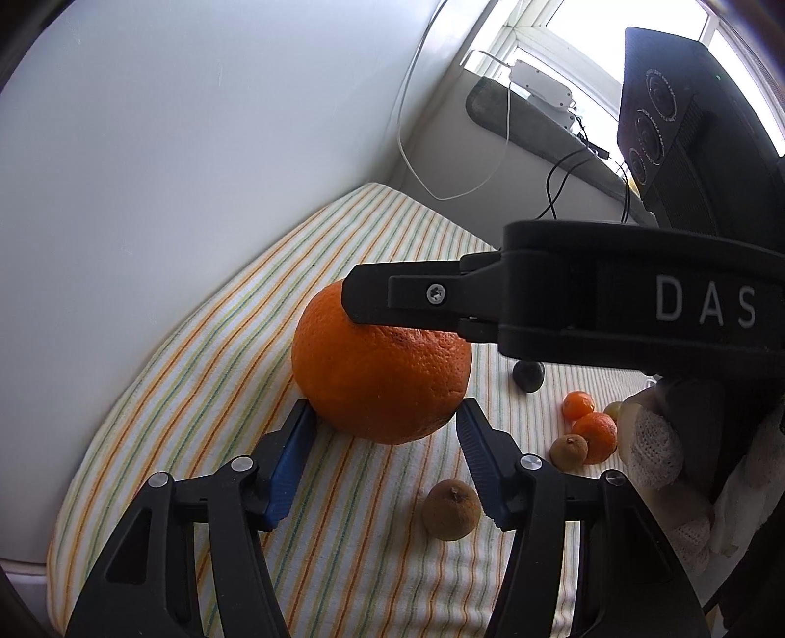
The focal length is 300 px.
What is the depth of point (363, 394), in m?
0.097
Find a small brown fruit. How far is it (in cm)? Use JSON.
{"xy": [451, 508], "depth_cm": 10.3}
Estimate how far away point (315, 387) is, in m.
0.105
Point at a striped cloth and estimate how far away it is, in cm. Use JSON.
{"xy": [355, 566], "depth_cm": 8.9}
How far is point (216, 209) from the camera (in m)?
0.112
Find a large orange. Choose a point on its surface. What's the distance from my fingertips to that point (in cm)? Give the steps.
Where the fingertips would meet: at (385, 404), depth ≈ 13.1 cm
Large orange: at (382, 384), depth ≈ 9.6 cm
Ahead = object depth - fingertip depth = 9.6 - 13.1 = -3.5 cm
Right of the fingertips ≈ -0.1 cm
Down from the fingertips ≈ -1.6 cm
Straight-line distance = √(ahead² + right² + down²) = √((-3.5)² + (-0.1)² + (-1.6)²) = 3.8 cm
